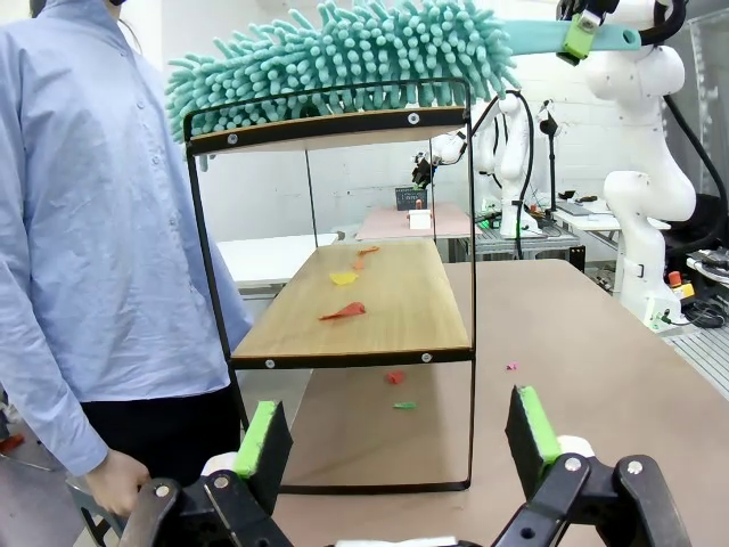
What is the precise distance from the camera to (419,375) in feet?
1.913

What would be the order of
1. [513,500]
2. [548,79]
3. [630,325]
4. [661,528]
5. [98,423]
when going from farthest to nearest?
[548,79] → [630,325] → [98,423] → [513,500] → [661,528]

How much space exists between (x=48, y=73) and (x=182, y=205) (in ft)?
0.914

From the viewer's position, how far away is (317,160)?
350.4cm

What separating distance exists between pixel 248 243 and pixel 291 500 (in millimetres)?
1368

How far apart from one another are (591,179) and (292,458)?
151.74 inches

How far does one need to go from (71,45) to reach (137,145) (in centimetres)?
16.6

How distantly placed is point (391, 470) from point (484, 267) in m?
0.748

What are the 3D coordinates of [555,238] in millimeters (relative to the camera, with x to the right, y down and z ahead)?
(953, -205, 1908)

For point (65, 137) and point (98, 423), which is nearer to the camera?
point (65, 137)

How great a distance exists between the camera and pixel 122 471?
37.3cm

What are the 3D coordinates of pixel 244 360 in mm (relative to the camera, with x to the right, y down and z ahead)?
(-101, 68, 332)

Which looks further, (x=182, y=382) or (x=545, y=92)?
(x=545, y=92)

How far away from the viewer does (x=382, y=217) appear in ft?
7.916

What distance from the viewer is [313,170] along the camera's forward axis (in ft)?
11.580

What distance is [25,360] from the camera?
30.5 centimetres

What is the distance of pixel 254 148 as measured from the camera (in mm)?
293

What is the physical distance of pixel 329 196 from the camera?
11.796 ft

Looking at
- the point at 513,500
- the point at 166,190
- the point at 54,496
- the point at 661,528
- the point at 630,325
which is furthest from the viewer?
the point at 54,496

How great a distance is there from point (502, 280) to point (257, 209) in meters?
2.419

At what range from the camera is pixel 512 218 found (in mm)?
1982

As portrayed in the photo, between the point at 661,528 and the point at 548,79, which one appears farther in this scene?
the point at 548,79

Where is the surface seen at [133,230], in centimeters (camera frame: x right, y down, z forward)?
(-27.8, -5.9, 44.3)
